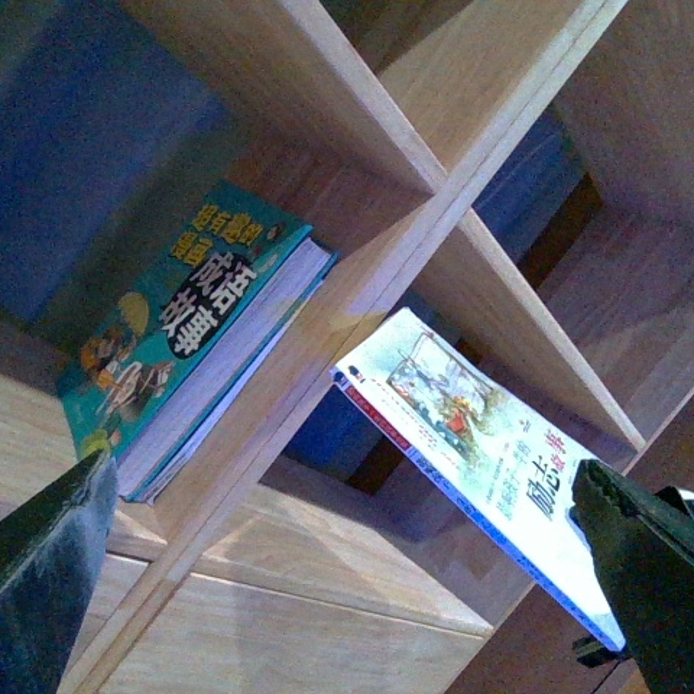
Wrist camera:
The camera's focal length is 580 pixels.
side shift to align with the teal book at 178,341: Left: 9.5 cm.
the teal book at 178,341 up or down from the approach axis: Down.
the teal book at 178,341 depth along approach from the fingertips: 30.9 cm.
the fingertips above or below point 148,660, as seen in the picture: Above.
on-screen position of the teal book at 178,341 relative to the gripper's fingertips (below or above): Above.
